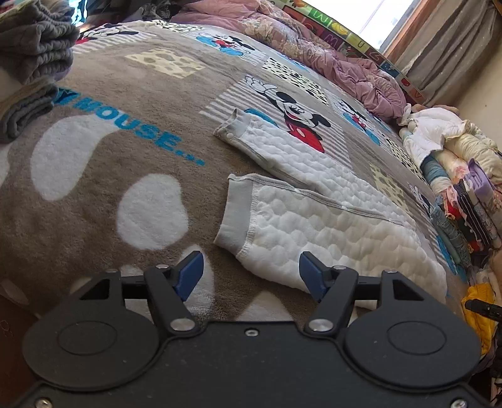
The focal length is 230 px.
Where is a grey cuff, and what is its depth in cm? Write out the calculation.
Location: (234, 227)
Edges: (224, 213), (250, 219)
Size in the image = √((250 - 224)² + (219 - 213)²) = 27 px
Actual size ≈ 2.4 cm
Distance = focal length · actual size / size in the image = 230 · 2.4 / 27 = 20.4 cm
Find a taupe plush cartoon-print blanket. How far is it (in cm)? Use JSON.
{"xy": [117, 179], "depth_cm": 18.6}
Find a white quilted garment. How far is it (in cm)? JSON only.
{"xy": [274, 243], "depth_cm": 21.0}
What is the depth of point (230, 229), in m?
0.199
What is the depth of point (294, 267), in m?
0.204
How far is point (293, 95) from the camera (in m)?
0.616
